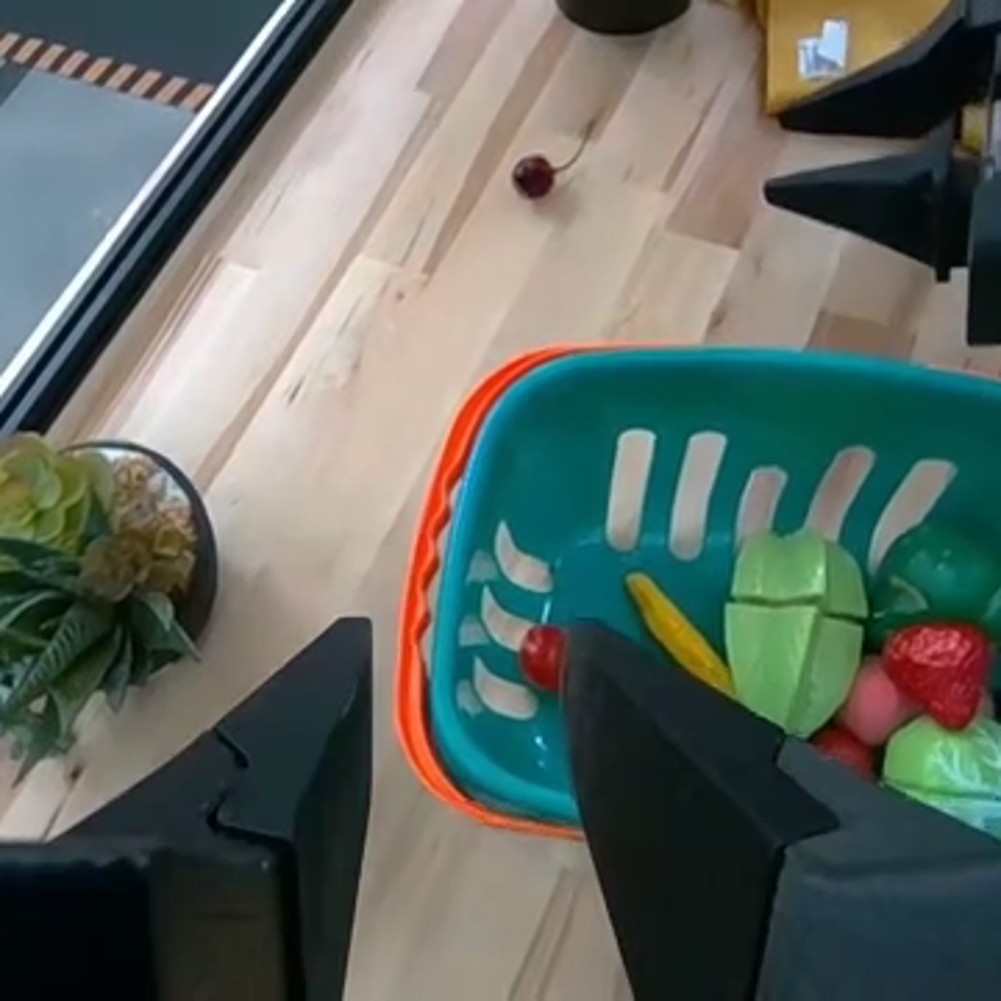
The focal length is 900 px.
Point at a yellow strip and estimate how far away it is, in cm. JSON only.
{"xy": [682, 632], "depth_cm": 35.5}
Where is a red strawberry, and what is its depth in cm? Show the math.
Pixel: (938, 671)
Edges: (935, 624), (935, 721)
Apparent size = 721 - 624 = 97 px
True size: about 3.2 cm
Distance from the camera = focal length * true size / apparent size = 900 * 3.2 / 97 = 29.7 cm
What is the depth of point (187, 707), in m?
0.38
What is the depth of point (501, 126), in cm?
49.6
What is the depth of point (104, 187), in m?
1.70
